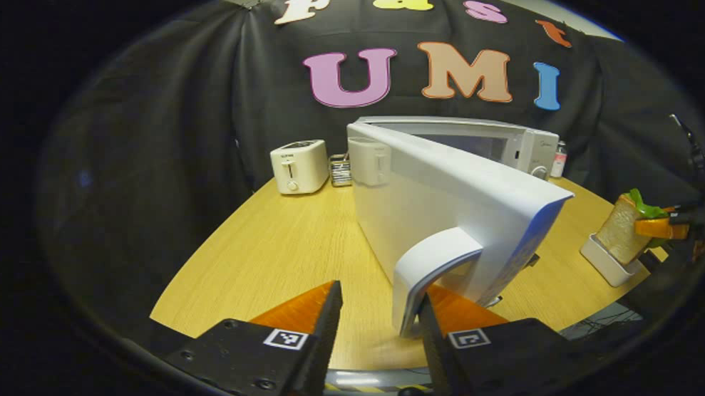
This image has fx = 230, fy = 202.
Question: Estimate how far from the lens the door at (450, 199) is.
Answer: It's 11.6 centimetres away.

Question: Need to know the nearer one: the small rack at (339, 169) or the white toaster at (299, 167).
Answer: Pretty sure it's the white toaster.

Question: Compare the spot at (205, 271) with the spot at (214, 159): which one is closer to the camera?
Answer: The spot at (205, 271) is the nearer one.

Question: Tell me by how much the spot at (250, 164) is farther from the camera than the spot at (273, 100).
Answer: My estimate is 12.6 centimetres.

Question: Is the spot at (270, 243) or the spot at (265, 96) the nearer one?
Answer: Closer: the spot at (270, 243)

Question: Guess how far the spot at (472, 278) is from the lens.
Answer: Somewhere near 10.2 centimetres.

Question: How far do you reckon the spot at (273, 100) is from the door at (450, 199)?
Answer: It's about 76.8 centimetres.

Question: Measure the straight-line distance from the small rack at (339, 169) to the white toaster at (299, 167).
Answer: It comes to 14.7 centimetres.

